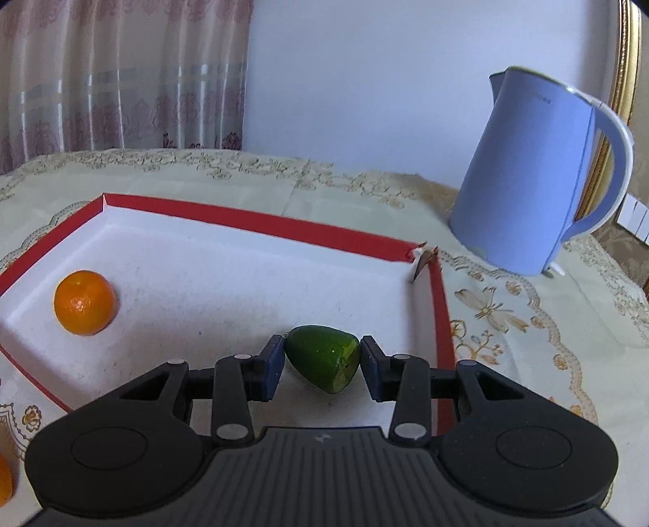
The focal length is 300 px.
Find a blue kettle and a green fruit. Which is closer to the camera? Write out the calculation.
Blue kettle: at (519, 196), depth ≈ 26.3 cm
Green fruit: at (325, 354), depth ≈ 12.9 cm
Comparison: 12.9 < 26.3
Closer: green fruit
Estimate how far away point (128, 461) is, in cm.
4.0
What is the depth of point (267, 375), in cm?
9.2
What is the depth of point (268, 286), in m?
0.215
